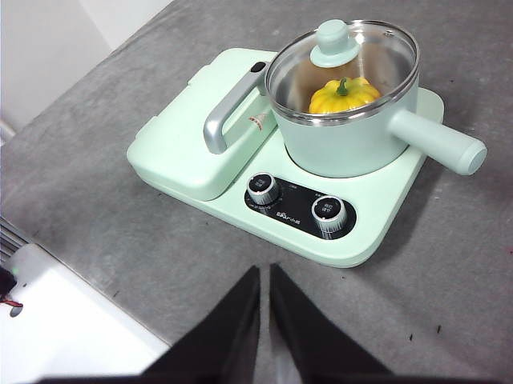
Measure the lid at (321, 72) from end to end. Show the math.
Real size ≈ 15.5 cm
Edges: (267, 72), (417, 72)
Apparent size = 417 - 267 = 150 px
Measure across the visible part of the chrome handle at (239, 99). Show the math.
Real size ≈ 13.1 cm
Edges: (207, 146), (266, 62)
Apparent size = √((266 - 207)² + (146 - 62)²) = 103 px
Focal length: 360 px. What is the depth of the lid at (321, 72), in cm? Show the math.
Distance = focal length × real size / apparent size = 360 × 15.5 / 150 = 37.2 cm
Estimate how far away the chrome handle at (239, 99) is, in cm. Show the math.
Distance = focal length × real size / apparent size = 360 × 13.1 / 103 = 45.8 cm
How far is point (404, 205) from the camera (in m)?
0.418
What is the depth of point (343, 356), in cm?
7.1
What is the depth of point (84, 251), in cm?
52.4
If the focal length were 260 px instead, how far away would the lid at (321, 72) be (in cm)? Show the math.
Distance = focal length × real size / apparent size = 260 × 15.5 / 150 = 26.9 cm
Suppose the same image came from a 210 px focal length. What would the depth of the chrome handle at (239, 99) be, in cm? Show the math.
Distance = focal length × real size / apparent size = 210 × 13.1 / 103 = 26.7 cm
